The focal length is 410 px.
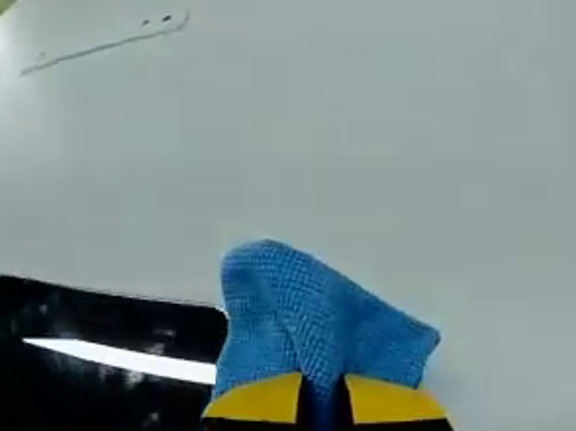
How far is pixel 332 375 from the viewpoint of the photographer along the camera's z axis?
10.9 cm

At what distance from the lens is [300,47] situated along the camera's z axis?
0.351 metres

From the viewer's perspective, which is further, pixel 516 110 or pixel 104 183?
pixel 104 183

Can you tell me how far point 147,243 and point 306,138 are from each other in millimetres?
131

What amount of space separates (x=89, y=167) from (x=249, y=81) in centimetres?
16.0

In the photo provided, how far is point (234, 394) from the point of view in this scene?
97 mm

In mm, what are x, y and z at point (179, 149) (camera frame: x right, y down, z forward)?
(-85, -51, 311)

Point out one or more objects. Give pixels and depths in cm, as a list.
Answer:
- cleaning cloth [314, 324]: 11.6 cm

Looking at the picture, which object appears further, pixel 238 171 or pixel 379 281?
pixel 238 171

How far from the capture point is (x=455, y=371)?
0.179 metres

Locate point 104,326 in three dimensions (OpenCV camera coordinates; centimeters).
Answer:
(-11.3, 7.0, 23.2)

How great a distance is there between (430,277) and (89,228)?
9.49 inches

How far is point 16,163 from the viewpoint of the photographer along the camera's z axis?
372 millimetres

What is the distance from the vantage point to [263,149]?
0.946 feet

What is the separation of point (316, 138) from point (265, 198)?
0.191 feet

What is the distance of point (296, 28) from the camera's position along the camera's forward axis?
37.1 cm

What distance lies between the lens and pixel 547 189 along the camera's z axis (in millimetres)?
218

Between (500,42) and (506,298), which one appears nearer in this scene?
(506,298)
